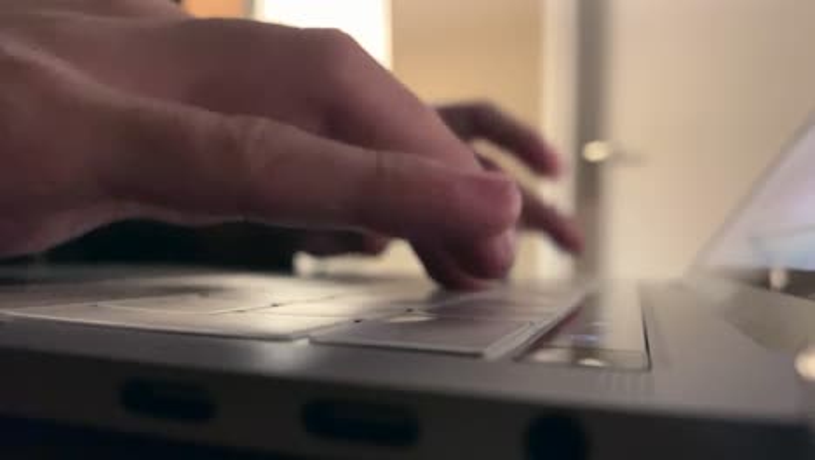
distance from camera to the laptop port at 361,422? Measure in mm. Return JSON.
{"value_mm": 92}
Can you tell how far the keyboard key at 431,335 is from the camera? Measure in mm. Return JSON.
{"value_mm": 109}
